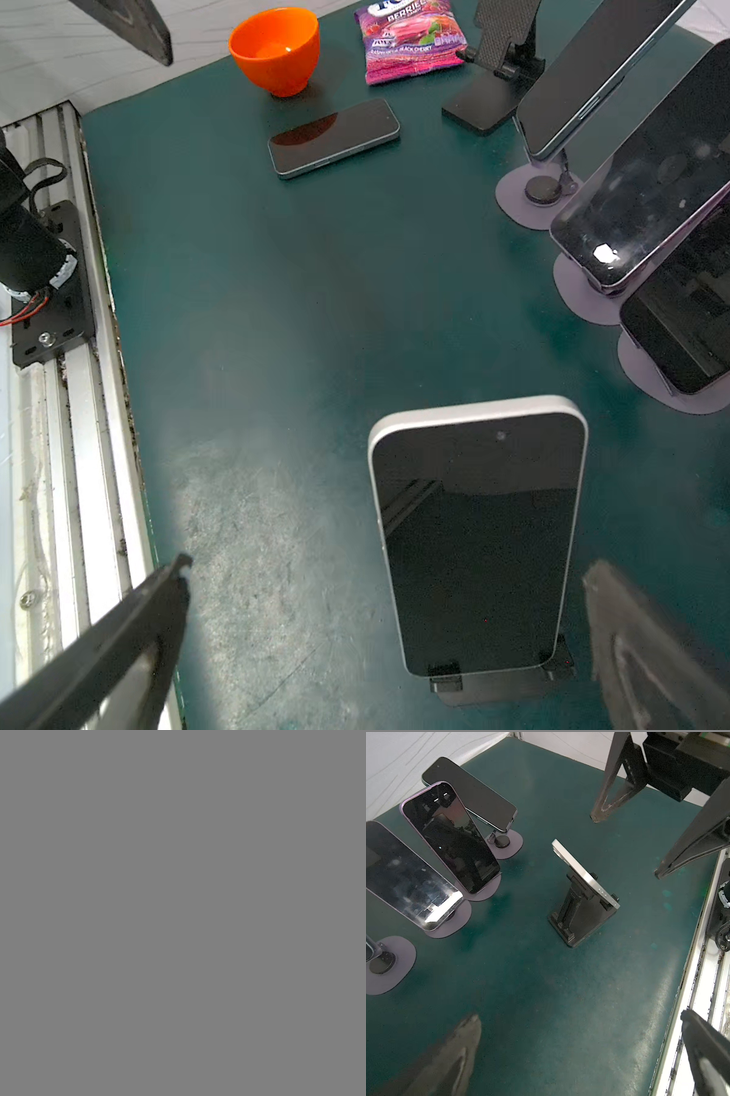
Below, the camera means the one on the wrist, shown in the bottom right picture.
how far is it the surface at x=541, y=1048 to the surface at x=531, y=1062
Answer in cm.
1.9
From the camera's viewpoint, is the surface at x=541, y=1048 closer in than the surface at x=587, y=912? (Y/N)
Y.
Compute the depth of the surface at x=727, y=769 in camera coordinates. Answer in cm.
12.0
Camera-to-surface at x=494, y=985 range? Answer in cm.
33.6
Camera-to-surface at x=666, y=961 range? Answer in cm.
32.1
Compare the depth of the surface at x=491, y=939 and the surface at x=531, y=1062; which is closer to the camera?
surface at x=531, y=1062
